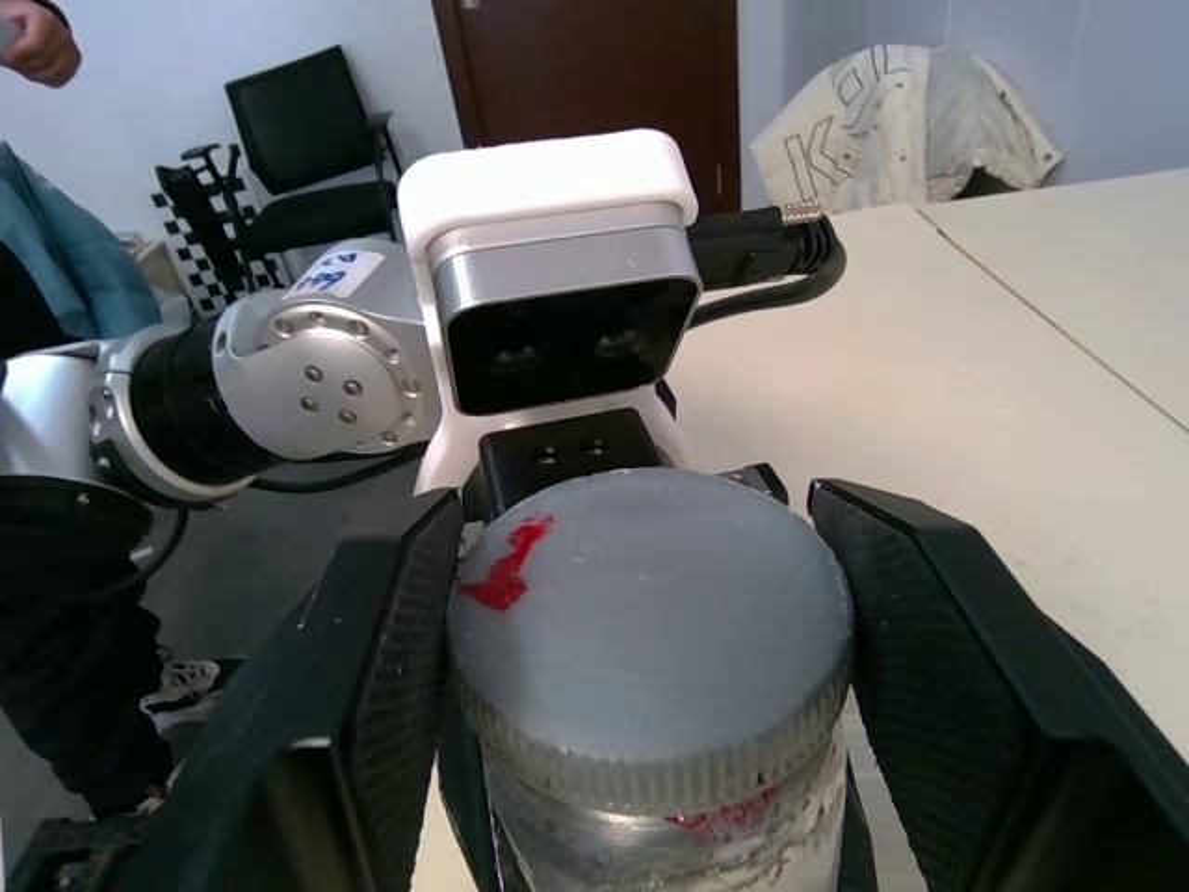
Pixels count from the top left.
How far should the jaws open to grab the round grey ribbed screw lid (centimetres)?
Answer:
4.4
